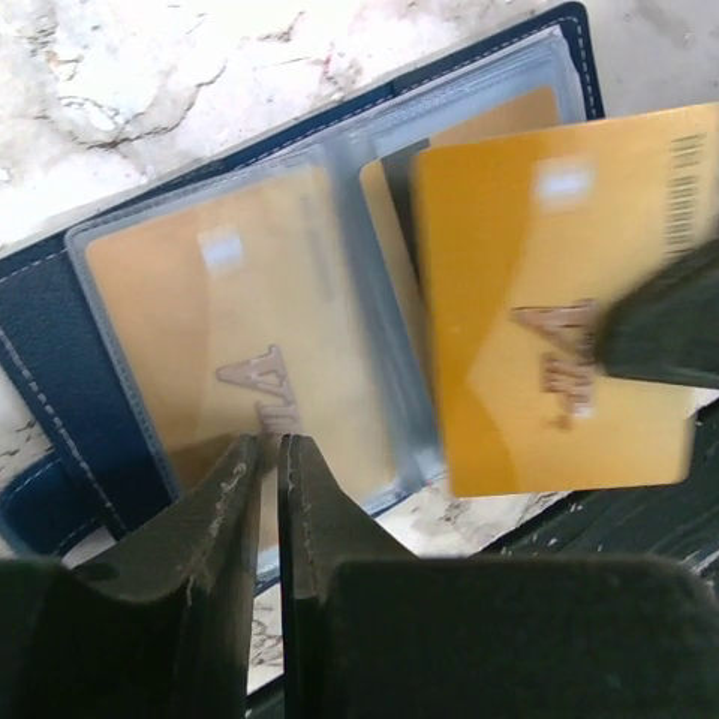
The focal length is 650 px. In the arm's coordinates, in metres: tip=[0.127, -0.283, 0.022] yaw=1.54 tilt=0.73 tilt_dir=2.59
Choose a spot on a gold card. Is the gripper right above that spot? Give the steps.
Gold card: pixel (562, 208)
Going straight down, the gripper lands at: (263, 439)
Offset right in the image ≈ 0.045 m
Offset up in the image ≈ 0.054 m
Image right, in the arm's axes = (cos(yaw), sin(yaw)) = (cos(1.54), sin(1.54)) = (0.031, 1.000)
Image up, in the arm's axes = (-sin(yaw), cos(yaw)) = (-1.000, 0.031)
Move = offset right × image right + offset up × image up = 0.045 × (0.031, 1.000) + 0.054 × (-1.000, 0.031) = (-0.053, 0.047) m
Target = tip + move = (0.127, -0.283) + (-0.053, 0.047) = (0.074, -0.236) m
Distance to move = √((-0.053)² + 0.047²) = 0.071 m
Lined up (within 0.02 m)? 0.071 ≥ 0.02, so no
